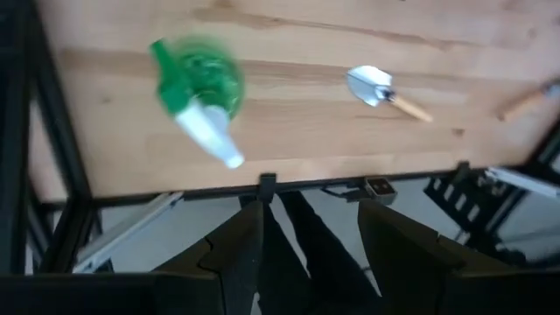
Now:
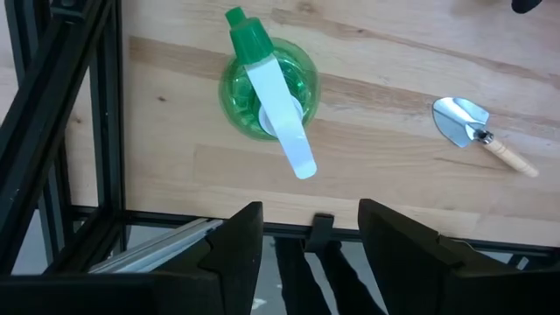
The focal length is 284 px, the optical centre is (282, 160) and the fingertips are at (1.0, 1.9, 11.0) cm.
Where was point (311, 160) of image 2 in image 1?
[236, 155]
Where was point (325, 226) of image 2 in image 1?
[269, 183]
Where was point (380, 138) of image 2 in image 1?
[306, 107]
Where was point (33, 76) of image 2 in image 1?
out of view
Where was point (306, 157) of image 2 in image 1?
[232, 153]
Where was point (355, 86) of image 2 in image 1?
[279, 67]
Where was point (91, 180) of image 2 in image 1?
[53, 180]
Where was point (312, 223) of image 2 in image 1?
[259, 182]
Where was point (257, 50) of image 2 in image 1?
[179, 102]
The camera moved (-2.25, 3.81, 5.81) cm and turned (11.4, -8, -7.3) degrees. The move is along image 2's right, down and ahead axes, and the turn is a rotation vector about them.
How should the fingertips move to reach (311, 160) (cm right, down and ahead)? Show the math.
Same point in image 1: (236, 155)
Lens distortion: small
Corrected for the turn = (236, 155) rotated by (-11.4, 8, 7.3) degrees = (273, 208)
Shift in y = 208 - 160 = 48 px
Pixels from centre = 208 - 160 = 48 px
Depth = (focal length * move down - pixels from centre * move ahead) / shift = (284 * 3.81 - 48 * 5.81) / 48 = (1082.04 - 278.88) / 48 = 803.16 / 48 = 16.7 cm
Right of the camera = (x - centre x) * depth / focal length = (311 - 282) * 16.7 / 284 = 1.7 cm
Down from the camera = (y - centre y) * depth / focal length = (160 - 160) * 16.7 / 284 = 0.0 cm
Offset = (right, down, depth) - fingertips = (1.7, 0.0, 16.7) - (1.0, 1.9, 11.0) = (0.7, -1.9, 5.7) cm
Between the fingers? no
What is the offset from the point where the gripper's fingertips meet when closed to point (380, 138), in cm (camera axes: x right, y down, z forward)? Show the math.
Same point in image 1: (306, 107)
Lens distortion: small
Corrected for the turn = (306, 107) rotated by (-11.4, 8, 7.3) degrees = (349, 170)
Shift in y = 170 - 138 = 32 px
Pixels from centre = 170 - 160 = 10 px
Depth = (focal length * move down - pixels from centre * move ahead) / shift = (284 * 3.81 - 10 * 5.81) / 32 = (1082.04 - 58.1) / 32 = 1023.94 / 32 = 32.0 cm
Right of the camera = (x - centre x) * depth / focal length = (380 - 282) * 32.0 / 284 = 11.0 cm
Down from the camera = (y - centre y) * depth / focal length = (138 - 160) * 32.0 / 284 = -2.5 cm
Offset = (right, down, depth) - fingertips = (11.0, -2.5, 32.0) - (1.0, 1.9, 11.0) = (10.0, -4.4, 21.0) cm
Between the fingers? no
